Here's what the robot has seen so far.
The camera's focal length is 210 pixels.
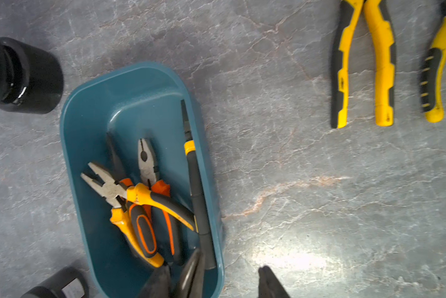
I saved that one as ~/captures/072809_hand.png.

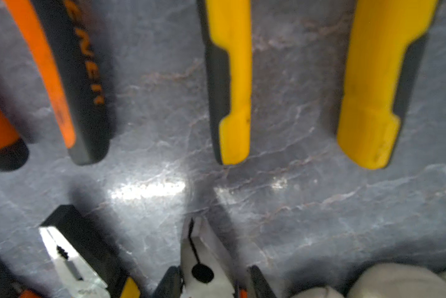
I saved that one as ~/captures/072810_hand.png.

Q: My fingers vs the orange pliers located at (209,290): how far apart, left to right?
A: left 0.1 centimeters
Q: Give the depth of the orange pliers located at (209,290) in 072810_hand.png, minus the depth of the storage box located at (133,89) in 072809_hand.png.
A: -16.1 centimeters
